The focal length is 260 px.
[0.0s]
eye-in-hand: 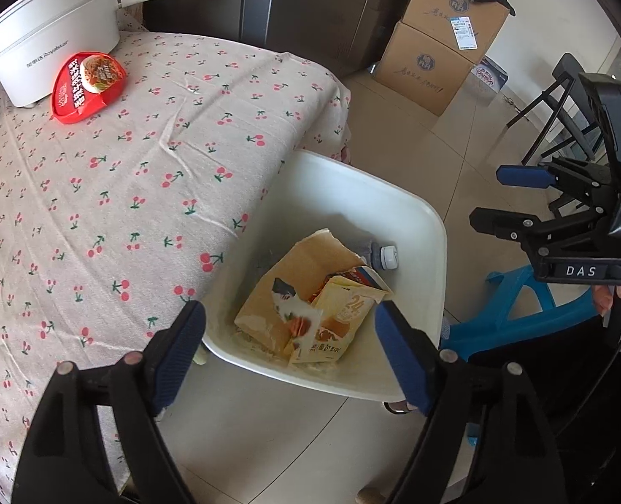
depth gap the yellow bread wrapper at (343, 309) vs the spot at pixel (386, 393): 148 millimeters.
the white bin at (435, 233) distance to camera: 277 millimeters.
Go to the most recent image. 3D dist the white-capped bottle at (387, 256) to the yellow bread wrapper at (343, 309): 92 millimeters.
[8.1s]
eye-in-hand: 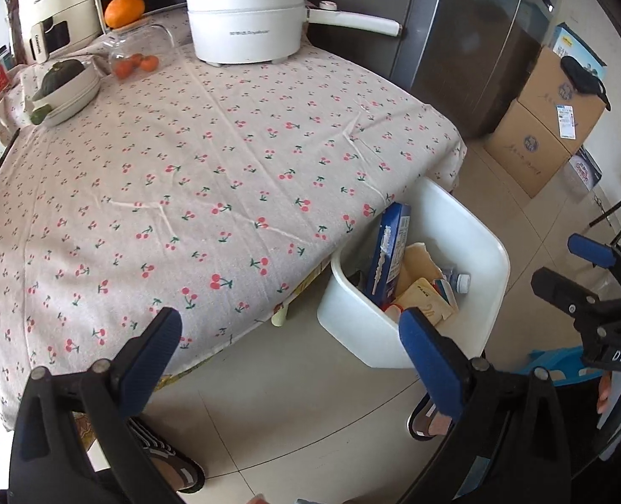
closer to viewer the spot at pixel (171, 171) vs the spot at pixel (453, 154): The spot at pixel (171, 171).
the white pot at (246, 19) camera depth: 273 millimeters.
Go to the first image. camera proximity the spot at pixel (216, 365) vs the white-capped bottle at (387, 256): The white-capped bottle at (387, 256).
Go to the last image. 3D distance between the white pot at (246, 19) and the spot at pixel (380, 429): 769 millimeters.
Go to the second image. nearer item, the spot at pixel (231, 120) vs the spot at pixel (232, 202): The spot at pixel (232, 202).
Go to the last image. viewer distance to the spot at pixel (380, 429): 415 millimeters.
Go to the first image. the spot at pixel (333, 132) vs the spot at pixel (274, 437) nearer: The spot at pixel (333, 132).
